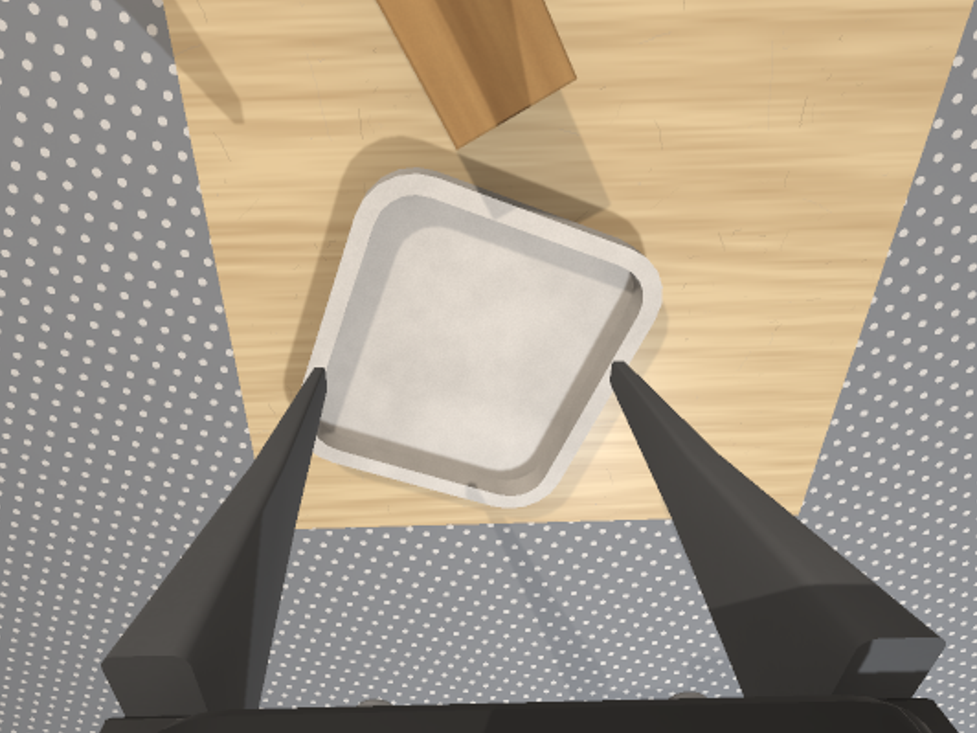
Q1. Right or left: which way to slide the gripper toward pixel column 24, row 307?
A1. left

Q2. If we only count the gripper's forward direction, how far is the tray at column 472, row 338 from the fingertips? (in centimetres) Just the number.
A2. 7.0

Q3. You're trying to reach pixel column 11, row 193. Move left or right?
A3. left

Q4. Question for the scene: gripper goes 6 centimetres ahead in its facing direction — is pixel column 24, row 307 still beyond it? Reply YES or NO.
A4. YES

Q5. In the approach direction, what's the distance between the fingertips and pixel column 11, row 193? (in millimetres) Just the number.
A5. 76

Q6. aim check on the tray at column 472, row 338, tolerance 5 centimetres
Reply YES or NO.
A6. YES

